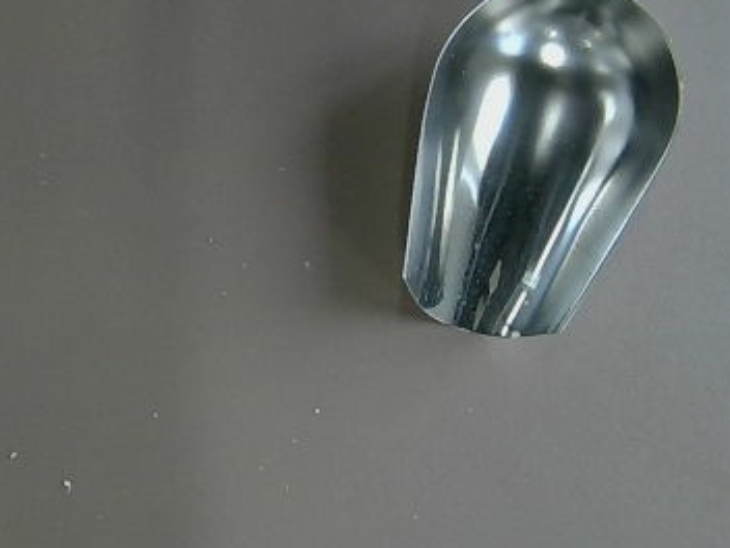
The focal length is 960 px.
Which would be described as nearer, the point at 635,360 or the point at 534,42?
the point at 534,42

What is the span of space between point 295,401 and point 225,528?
6.2 cm

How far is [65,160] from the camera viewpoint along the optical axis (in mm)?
409

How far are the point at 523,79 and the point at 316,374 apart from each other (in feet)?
0.498

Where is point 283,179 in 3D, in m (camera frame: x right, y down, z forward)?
(-0.036, -0.041, 0.416)

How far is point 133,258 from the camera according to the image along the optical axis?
0.412 metres

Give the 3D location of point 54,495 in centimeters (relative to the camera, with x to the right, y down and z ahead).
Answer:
(-13.5, 9.6, 41.0)

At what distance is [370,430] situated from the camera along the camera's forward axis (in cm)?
41.9

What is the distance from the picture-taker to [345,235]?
418mm

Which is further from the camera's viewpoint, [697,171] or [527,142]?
[697,171]

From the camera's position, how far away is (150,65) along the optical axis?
412mm

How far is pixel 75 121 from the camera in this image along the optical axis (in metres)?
0.409

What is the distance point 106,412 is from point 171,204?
0.095 meters

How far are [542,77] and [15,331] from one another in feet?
0.818

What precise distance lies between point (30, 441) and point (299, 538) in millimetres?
124

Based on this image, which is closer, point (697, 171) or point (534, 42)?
point (534, 42)

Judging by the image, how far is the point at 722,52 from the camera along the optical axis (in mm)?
429

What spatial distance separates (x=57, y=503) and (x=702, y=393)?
0.923 feet

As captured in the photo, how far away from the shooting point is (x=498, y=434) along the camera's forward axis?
42.3 cm

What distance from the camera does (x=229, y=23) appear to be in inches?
16.30

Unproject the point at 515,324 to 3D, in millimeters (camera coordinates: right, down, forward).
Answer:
(61, 21, 405)
